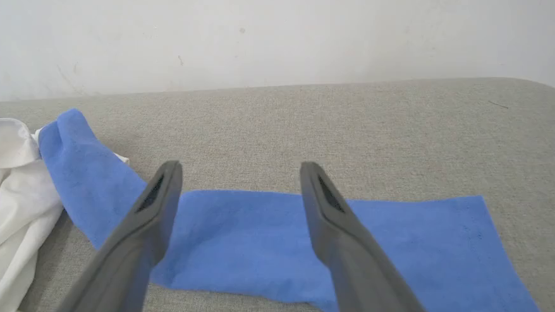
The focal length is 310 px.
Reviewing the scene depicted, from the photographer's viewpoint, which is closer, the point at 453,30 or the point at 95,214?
the point at 95,214

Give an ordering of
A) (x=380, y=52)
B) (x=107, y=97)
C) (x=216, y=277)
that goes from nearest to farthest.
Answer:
(x=216, y=277)
(x=107, y=97)
(x=380, y=52)

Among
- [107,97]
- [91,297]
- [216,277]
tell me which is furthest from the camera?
[107,97]

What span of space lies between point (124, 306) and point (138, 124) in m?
0.351

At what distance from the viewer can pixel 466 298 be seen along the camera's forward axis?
0.208 m

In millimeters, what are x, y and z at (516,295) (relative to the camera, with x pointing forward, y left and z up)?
(206, -143, -84)

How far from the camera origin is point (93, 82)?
23.62 inches

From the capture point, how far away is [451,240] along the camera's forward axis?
9.49 inches

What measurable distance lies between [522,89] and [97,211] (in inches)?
20.02

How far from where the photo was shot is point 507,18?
502 mm

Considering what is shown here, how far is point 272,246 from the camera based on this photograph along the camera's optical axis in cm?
23.2

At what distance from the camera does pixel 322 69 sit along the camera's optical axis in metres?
0.567

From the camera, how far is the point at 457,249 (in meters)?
0.236

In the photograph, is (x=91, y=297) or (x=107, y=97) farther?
(x=107, y=97)

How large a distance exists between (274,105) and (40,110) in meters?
0.358

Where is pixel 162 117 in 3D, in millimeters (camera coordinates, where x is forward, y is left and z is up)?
(388, 148, 50)

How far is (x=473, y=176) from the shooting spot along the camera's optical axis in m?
0.293

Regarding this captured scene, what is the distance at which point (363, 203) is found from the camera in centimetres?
26.5

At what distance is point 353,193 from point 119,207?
190 millimetres

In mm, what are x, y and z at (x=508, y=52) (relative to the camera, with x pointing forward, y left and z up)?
(540, -383, 172)

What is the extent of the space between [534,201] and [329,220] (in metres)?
0.267

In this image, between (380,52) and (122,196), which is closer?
(122,196)

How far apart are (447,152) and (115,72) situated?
575 mm
